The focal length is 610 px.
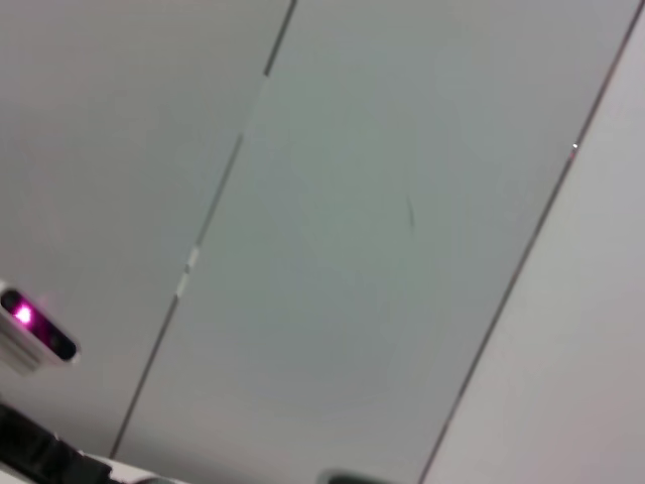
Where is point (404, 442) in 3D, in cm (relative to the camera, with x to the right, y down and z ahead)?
(10.5, 27.7, 85.4)

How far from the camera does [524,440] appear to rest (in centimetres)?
81.3

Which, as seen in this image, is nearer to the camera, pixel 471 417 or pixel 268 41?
pixel 268 41

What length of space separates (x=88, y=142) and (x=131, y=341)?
253 mm

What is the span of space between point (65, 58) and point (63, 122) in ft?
0.233

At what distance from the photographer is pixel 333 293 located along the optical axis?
2.594 ft

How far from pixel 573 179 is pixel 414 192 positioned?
204 mm

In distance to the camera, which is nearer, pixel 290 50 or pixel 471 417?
pixel 290 50

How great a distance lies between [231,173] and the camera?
74.2 centimetres

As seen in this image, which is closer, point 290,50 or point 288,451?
point 290,50

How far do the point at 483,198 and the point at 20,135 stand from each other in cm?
56.0

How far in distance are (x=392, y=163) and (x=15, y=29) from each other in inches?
17.88

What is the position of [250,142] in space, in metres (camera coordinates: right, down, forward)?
(-0.095, -0.121, 0.735)

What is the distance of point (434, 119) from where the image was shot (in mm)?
747

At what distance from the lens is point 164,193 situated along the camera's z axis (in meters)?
0.742

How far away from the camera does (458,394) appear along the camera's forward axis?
0.839 meters

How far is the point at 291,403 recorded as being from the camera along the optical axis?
82.5 cm

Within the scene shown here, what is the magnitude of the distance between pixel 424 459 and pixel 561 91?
523 mm

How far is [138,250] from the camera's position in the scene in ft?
2.483

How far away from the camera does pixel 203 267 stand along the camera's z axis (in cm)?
76.8

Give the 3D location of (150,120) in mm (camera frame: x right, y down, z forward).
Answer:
(-210, -144, 719)
